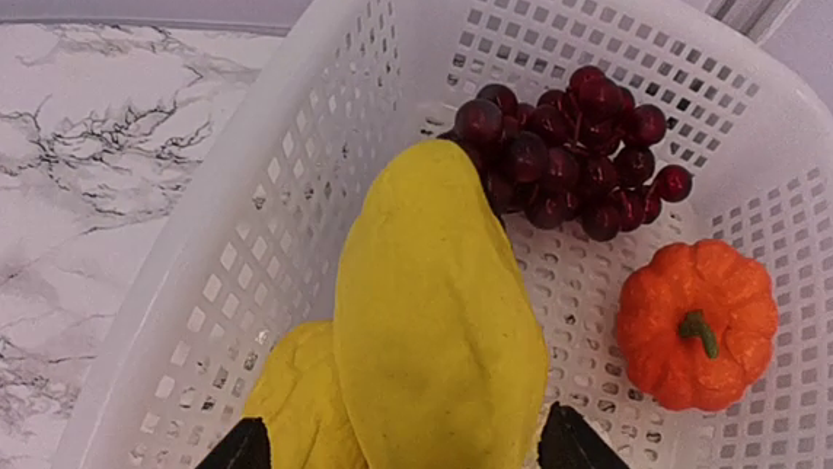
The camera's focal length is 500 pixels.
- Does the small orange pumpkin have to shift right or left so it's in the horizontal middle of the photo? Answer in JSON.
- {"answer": "left"}
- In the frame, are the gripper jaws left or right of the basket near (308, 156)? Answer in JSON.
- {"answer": "right"}
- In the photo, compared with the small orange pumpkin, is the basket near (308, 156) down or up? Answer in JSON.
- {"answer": "up"}
